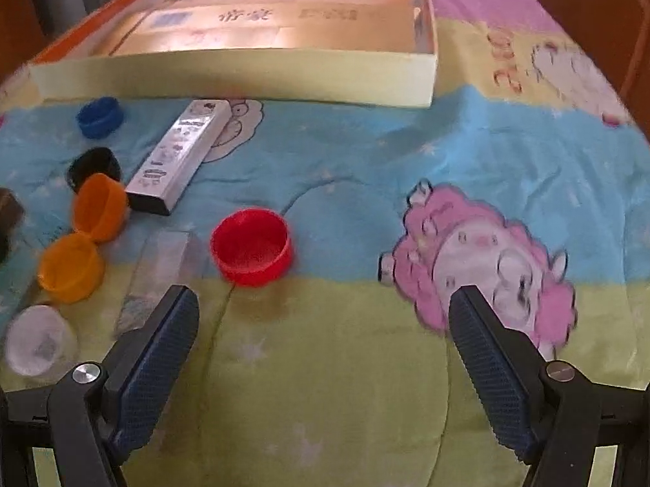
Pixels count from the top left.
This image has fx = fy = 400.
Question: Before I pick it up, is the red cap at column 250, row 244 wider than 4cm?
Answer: no

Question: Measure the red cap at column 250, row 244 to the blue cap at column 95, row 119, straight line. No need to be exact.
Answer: 15cm

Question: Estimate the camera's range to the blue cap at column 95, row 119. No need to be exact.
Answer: 22cm

